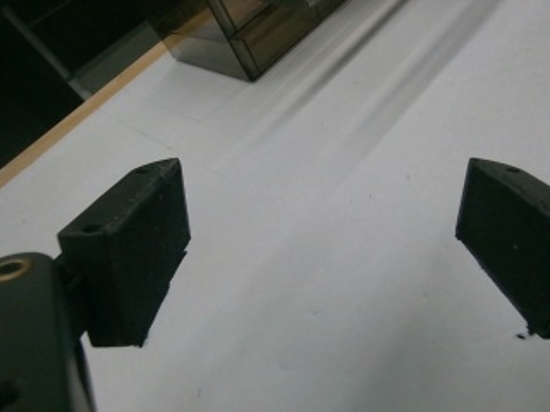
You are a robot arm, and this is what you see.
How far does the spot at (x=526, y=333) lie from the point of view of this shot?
12 cm
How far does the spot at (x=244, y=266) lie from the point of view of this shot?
18 cm
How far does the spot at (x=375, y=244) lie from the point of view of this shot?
16 cm
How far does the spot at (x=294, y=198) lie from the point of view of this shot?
20 cm
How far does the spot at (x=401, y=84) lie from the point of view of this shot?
22 cm
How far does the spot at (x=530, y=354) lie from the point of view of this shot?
11 cm
